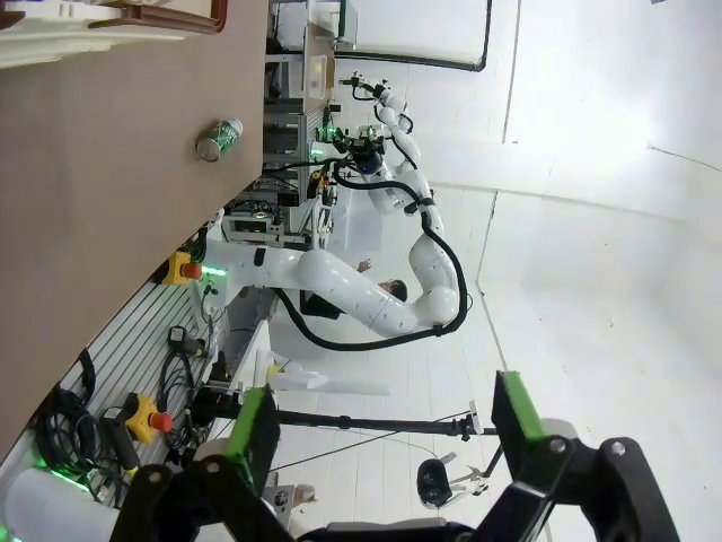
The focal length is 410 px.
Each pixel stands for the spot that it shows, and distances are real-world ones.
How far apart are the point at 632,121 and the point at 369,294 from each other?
4707 mm

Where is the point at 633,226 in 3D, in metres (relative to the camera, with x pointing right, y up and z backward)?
(3.553, 0.670, -4.518)

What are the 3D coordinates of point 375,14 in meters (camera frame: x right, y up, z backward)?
(0.134, 2.750, -3.664)

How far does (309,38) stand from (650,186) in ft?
14.769

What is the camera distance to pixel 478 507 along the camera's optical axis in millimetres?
2286

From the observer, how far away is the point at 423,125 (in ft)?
13.851

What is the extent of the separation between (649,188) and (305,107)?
444.2 centimetres

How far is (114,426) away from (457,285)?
89.3 cm

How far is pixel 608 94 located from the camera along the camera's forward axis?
12.454 ft

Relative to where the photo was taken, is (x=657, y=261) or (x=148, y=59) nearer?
(x=148, y=59)

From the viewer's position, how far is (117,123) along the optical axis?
448 millimetres

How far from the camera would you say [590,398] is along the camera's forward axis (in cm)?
332.9

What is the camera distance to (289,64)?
3.576m

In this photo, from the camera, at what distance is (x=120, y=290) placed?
51.1 cm

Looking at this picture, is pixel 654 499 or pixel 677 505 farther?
pixel 677 505

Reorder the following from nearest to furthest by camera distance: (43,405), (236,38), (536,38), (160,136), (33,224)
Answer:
(33,224)
(43,405)
(160,136)
(236,38)
(536,38)

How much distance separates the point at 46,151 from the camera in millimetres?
325

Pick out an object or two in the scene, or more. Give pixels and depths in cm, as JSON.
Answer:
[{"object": "basket", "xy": [102, 28], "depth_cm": 17.0}]
